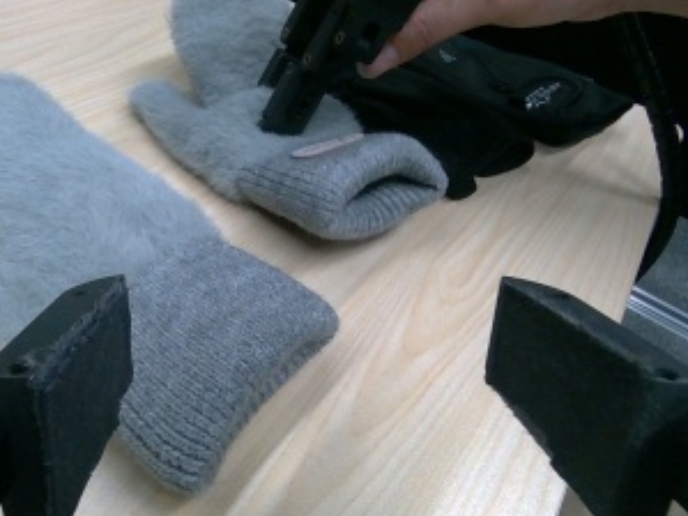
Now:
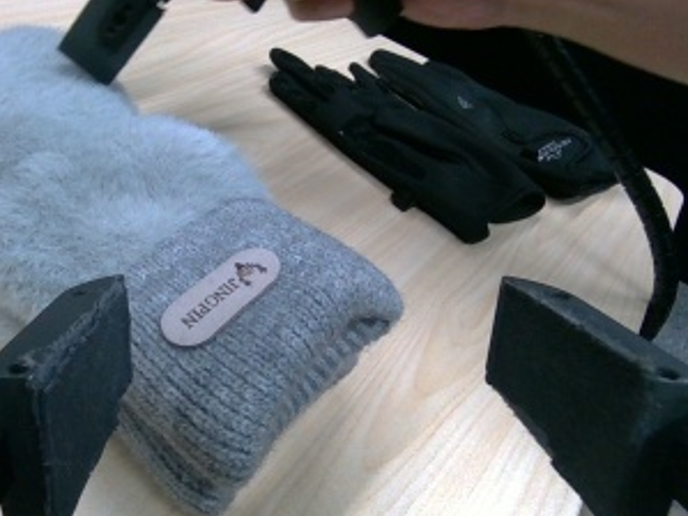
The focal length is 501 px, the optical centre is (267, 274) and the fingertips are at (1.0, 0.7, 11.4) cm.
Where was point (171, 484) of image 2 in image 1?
[151, 464]
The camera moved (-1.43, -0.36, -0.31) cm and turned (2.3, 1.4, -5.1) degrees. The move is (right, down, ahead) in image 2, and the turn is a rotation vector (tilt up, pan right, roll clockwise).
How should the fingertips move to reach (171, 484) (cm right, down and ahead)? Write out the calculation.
Match in image 1: (151, 464)
Lens distortion: small
Corrected for the turn = (151, 464) rotated by (-2.3, -1.4, 5.1) degrees = (118, 477)
Parallax in x = 118 - 171 = -53 px
Pixels from centre = 118 - 267 = -149 px
Depth = (focal length * move right - pixels from centre * move ahead) / parallax = (501 * (-1.43) - (-149) * (-0.31)) / (-53) = (-716.43 - 46.19) / (-53) = -762.62 / (-53) = 14.4 cm
Right of the camera = (x - centre x) * depth / focal length = (171 - 267) * 14.4 / 501 = -2.8 cm
Down from the camera = (y - centre y) * depth / focal length = (484 - 274) * 14.4 / 501 = 6.0 cm
Offset = (right, down, depth) - fingertips = (-2.8, 6.0, 14.4) - (1.0, 0.7, 11.4) = (-3.8, 5.3, 3.0) cm
Between the fingers? no
